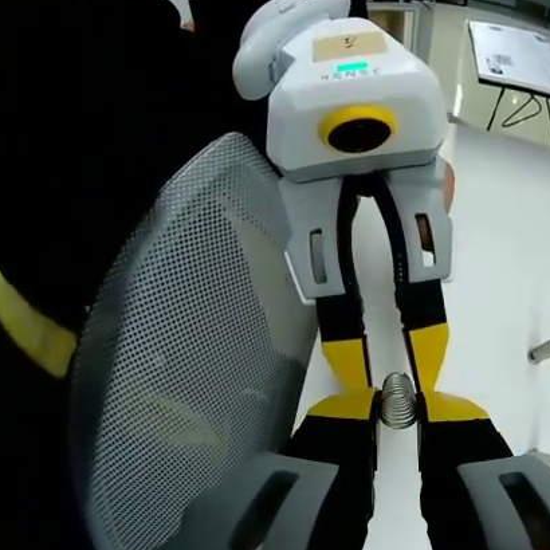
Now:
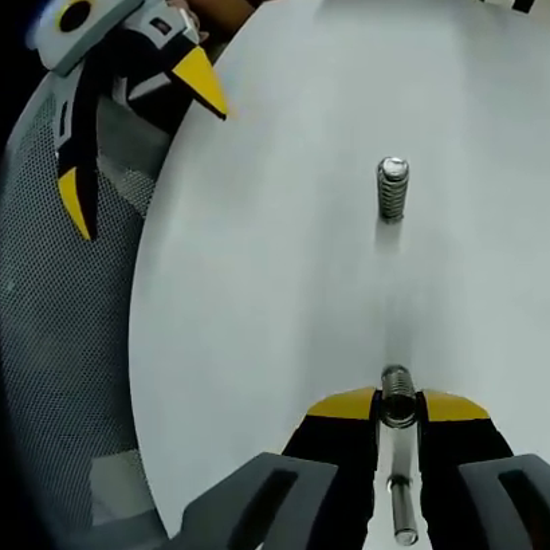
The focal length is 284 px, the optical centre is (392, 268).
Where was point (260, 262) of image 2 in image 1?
[452, 385]
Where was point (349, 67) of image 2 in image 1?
[497, 231]
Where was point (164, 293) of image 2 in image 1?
hidden
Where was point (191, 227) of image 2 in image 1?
[384, 348]
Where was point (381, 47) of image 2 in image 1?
[515, 212]
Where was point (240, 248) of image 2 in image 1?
hidden
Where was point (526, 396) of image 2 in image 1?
out of view
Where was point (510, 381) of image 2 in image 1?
out of view
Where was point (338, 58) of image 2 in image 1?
[487, 218]
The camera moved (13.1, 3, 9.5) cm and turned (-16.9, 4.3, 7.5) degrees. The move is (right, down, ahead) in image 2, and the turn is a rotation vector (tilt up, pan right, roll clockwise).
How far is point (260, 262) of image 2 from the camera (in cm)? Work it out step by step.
Match in image 1: (452, 385)
Lens distortion: too large to triangulate
Depth ≈ 17.1 cm
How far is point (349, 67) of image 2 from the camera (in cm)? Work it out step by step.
Match in image 1: (497, 231)
Lens distortion: too large to triangulate
Depth ≈ 21.1 cm
